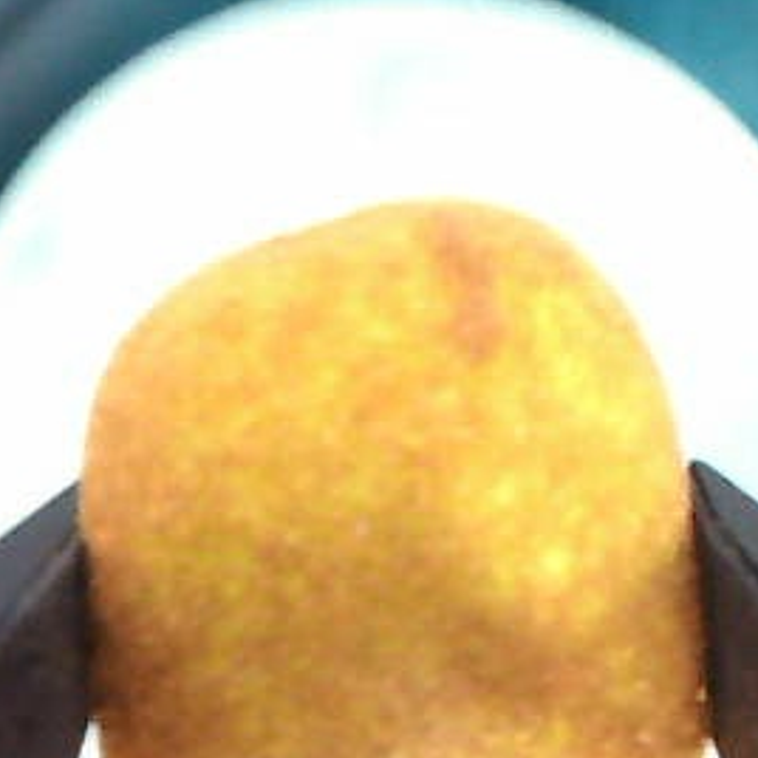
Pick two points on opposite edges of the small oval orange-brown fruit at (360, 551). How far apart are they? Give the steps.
Actual span ≈ 5.0 cm
Edges: (90, 574), (688, 524)
Span in pixels = sqrt((688 - 90)^2 + (574 - 524)^2) = 600 px
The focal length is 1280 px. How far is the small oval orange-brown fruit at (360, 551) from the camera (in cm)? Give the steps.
Depth = focal length * actual span / span in pixels = 1280 * 5.0 / 600 = 10.7 cm
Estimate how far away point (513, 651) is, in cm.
10.0
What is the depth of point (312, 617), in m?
0.100
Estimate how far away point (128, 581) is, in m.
0.105
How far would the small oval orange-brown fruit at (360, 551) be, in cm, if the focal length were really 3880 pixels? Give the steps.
Depth = focal length * actual span / span in pixels = 3880 * 5.0 / 600 = 32.3 cm
